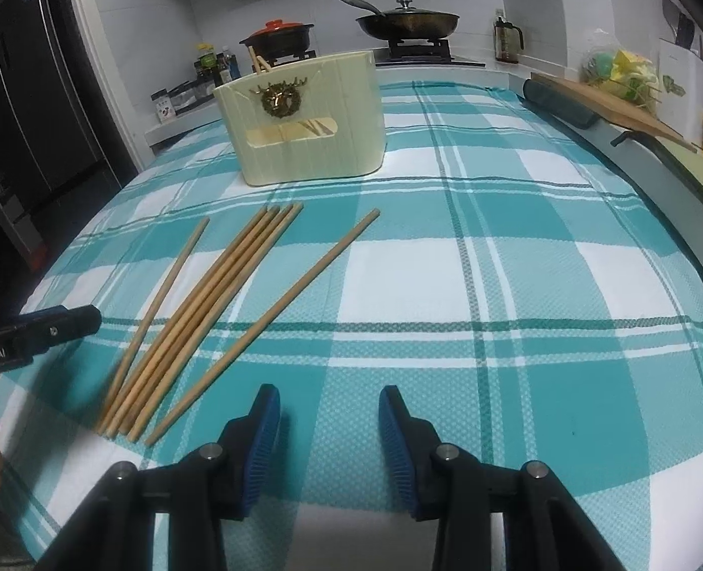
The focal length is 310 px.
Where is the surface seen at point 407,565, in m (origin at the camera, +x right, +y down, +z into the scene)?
(0.025, 0.106, 0.081)

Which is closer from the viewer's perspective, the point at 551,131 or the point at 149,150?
the point at 551,131

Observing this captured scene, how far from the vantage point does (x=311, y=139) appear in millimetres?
276

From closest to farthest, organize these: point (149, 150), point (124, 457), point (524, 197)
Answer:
point (124, 457) → point (524, 197) → point (149, 150)

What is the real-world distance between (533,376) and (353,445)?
0.310 ft

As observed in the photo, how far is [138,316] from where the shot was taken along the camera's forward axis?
0.205 metres

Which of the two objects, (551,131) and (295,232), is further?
(551,131)

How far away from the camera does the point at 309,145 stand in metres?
0.282

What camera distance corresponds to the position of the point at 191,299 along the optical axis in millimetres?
200

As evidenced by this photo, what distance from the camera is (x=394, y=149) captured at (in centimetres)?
34.1

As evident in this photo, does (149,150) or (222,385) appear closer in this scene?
(222,385)

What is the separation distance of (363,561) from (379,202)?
9.77 inches

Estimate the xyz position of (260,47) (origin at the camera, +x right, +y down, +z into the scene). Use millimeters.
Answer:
(-265, -766, 737)

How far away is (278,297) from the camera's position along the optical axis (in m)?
0.195

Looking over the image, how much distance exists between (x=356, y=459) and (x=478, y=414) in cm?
5.9

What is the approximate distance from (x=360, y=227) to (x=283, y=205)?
0.301 feet

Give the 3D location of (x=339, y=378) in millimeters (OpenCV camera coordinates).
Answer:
(-6, 46, 149)

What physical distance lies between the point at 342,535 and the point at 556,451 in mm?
100

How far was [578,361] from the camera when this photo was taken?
13.0 cm

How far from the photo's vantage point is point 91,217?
0.876 m

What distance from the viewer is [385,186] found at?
27.7cm

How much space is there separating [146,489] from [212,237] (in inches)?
9.52

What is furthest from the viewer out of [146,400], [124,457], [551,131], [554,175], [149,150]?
[149,150]
